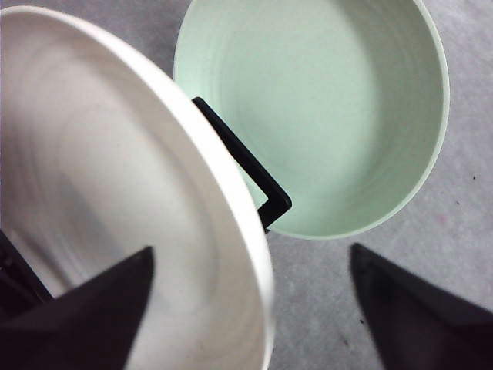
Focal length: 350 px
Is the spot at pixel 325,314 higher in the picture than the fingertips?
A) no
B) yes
A)

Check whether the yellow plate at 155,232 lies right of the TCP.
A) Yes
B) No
B)

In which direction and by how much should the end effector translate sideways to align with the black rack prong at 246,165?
left by 4 mm

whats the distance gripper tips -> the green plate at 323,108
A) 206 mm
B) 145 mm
B)

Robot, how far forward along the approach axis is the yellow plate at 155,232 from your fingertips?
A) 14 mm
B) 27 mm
B)

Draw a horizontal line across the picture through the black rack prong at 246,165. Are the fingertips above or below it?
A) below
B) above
A)

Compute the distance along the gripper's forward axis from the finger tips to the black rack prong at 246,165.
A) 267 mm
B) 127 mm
B)

